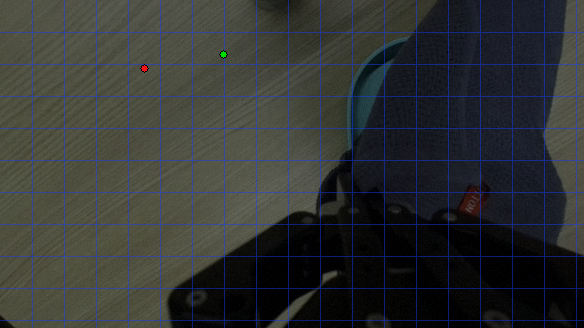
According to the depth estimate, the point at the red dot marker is 0.34 metres from the camera.
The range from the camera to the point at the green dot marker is 0.34 metres.
